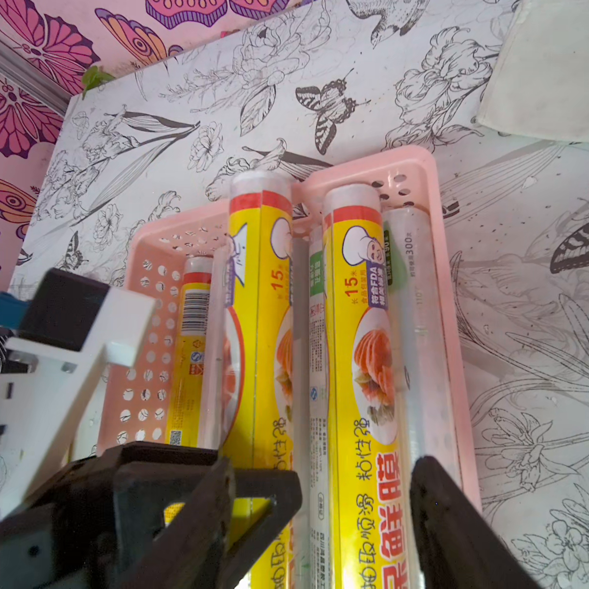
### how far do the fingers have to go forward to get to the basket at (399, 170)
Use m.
0.156 m

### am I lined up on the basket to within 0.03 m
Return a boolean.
false

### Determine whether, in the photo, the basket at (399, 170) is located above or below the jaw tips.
above

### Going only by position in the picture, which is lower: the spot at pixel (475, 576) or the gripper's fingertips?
the spot at pixel (475, 576)

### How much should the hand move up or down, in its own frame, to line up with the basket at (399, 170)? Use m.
up by 0.057 m

